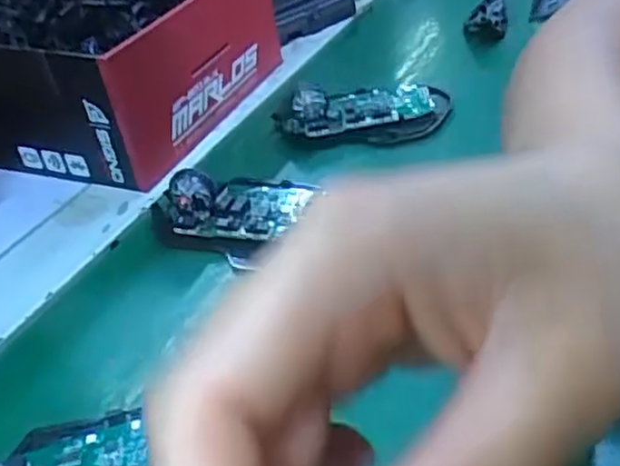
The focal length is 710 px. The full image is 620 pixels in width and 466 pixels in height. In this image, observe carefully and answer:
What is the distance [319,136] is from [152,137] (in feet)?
0.339

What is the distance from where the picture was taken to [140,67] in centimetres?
41.7

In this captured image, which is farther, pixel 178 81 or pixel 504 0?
pixel 504 0

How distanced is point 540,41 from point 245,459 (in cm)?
25.8

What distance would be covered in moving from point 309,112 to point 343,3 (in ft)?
0.673

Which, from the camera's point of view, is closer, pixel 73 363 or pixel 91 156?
pixel 73 363

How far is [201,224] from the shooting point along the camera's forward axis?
0.392 metres

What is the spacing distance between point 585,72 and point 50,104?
308 mm

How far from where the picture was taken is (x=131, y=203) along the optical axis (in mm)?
436

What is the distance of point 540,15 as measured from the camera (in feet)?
1.842

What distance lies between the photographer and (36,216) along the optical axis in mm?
445

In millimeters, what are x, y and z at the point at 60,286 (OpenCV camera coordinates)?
(-129, 27, 387)

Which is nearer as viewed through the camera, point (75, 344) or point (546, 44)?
point (546, 44)

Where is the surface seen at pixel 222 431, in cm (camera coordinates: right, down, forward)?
(-1.2, 2.9, 10.7)

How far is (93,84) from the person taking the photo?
40.5cm

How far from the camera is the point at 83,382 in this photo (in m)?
0.379

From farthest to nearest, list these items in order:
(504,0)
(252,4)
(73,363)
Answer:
(504,0)
(252,4)
(73,363)

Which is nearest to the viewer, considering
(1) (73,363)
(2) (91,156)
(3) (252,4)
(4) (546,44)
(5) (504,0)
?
(4) (546,44)

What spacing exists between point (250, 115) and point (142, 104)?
0.096 m

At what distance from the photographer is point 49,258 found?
409 millimetres

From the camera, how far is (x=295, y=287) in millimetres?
112

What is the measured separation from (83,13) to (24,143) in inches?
5.33

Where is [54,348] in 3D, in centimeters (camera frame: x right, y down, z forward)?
(-12.8, 5.8, 37.7)
